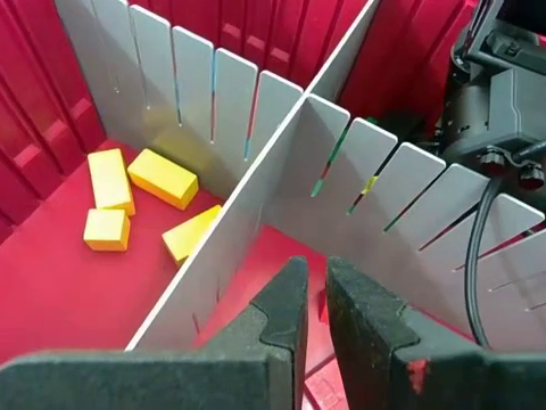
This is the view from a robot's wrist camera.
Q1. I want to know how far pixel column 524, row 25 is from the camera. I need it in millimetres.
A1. roughly 214 mm

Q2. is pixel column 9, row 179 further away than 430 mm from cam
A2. no

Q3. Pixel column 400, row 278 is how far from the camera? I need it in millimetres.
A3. roughly 321 mm

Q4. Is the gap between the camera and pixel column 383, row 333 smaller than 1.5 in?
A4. no

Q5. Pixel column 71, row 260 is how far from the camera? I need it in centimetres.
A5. roughly 34.1 cm

